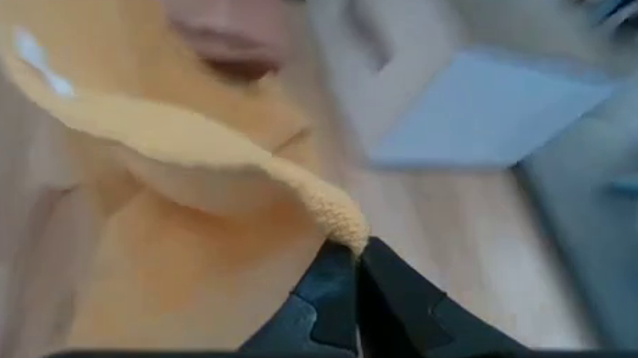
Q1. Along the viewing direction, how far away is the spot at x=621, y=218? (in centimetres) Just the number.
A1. 233.5

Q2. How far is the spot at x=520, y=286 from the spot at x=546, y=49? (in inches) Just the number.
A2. 13.1

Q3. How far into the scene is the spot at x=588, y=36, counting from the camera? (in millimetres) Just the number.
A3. 596

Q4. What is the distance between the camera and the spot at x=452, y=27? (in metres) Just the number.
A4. 0.439

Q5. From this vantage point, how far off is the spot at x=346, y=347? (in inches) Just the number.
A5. 2.4

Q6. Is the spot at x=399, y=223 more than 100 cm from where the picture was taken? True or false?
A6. false

